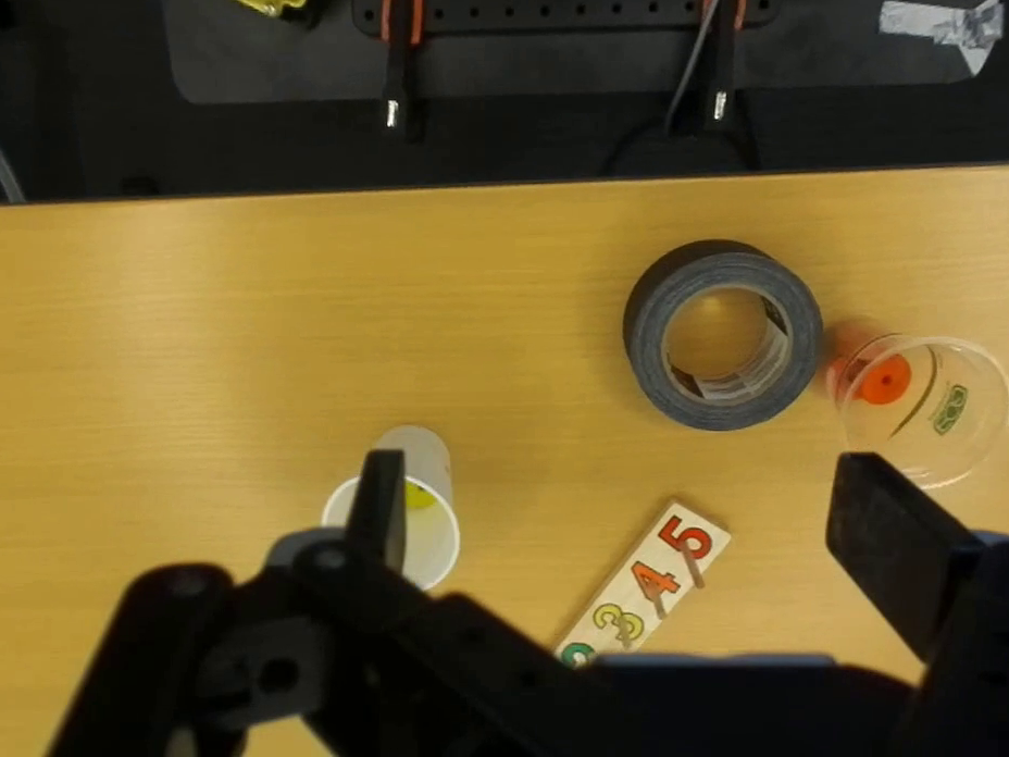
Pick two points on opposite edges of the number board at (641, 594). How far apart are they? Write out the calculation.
Physical size ≈ 5.3 cm
Edge pixels: (615, 573), (667, 615)
Apparent size = √((667 − 615)² + (615 − 573)²) = 67 px
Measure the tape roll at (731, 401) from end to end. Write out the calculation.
Physical size ≈ 12.7 cm
Edge pixels: (651, 266), (788, 404)
Apparent size = √((788 − 651)² + (404 − 266)²) = 194 px
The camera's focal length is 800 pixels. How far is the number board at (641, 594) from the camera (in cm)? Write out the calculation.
Depth = focal length × physical size / apparent size = 800 × 5.3 / 67 = 63.3 cm
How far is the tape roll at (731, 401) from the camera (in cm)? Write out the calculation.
Depth = focal length × physical size / apparent size = 800 × 12.7 / 194 = 52.4 cm
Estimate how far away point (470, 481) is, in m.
0.613
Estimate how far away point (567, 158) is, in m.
1.477
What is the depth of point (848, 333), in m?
0.549
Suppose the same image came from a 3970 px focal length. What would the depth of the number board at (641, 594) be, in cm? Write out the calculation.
Depth = focal length × physical size / apparent size = 3970 × 5.3 / 67 = 314.0 cm
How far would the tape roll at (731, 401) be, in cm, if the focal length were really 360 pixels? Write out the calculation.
Depth = focal length × physical size / apparent size = 360 × 12.7 / 194 = 23.6 cm
